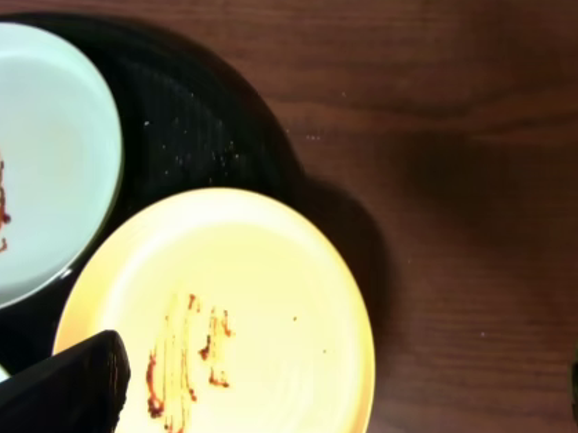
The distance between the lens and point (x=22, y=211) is 30.2 centimeters.
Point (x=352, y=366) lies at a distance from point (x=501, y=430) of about 10.2 centimeters.
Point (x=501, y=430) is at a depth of 24.2 centimeters.
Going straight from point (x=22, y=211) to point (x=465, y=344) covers 28.5 centimeters.
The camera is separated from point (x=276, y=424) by 23.8 centimeters.
